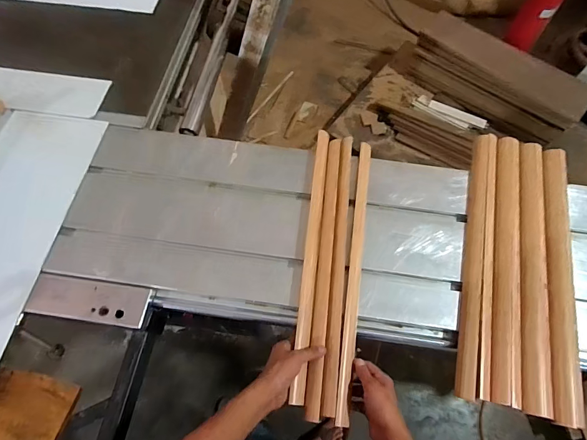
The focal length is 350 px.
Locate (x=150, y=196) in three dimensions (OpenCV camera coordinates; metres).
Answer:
(-0.302, -0.048, 0.771)

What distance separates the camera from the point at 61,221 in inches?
29.23

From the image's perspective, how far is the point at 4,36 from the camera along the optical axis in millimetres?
998

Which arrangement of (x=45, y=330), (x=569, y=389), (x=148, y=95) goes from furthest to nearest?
(x=45, y=330)
(x=148, y=95)
(x=569, y=389)

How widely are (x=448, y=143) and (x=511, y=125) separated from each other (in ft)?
1.202

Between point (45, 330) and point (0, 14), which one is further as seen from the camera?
point (45, 330)

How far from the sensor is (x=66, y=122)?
84.7 cm

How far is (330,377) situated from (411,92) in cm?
159.9

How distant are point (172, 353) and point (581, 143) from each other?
2069 millimetres

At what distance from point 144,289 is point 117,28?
2.314 feet

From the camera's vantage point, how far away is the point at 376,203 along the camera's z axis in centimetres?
74.3

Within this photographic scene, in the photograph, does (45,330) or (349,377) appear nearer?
(349,377)

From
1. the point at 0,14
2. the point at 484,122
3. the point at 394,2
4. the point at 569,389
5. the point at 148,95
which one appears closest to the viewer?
the point at 569,389

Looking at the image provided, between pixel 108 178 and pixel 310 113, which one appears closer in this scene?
pixel 108 178

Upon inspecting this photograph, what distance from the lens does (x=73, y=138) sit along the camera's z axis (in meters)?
0.822

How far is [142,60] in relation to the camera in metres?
0.920

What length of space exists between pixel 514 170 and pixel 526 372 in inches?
16.27

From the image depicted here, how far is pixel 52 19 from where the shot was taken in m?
1.004

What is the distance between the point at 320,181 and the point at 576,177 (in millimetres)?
1664

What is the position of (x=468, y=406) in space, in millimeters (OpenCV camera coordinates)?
(675, 721, 1317)

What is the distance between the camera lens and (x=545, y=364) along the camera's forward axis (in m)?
0.587

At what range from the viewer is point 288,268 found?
2.258ft

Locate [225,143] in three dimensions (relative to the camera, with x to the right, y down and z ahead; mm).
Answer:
(-153, -173, 814)
